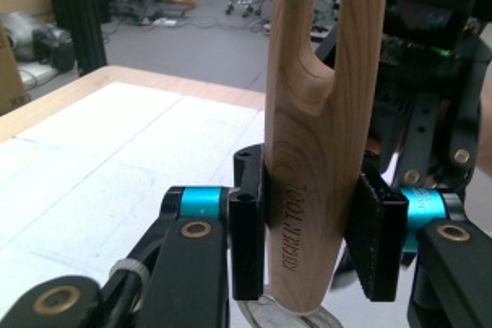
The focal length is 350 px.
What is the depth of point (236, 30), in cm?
310.8
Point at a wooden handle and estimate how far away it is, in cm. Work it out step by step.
Position in the image: (319, 107)
Endpoints: (266, 130), (364, 140)
Size in pixels = √((364 − 266)² + (140 − 130)²) = 99 px
Actual size ≈ 2.3 cm
Distance from the camera = focal length × actual size / size in pixels = 350 × 2.3 / 99 = 8.1 cm
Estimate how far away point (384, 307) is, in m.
0.278
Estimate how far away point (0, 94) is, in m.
1.619
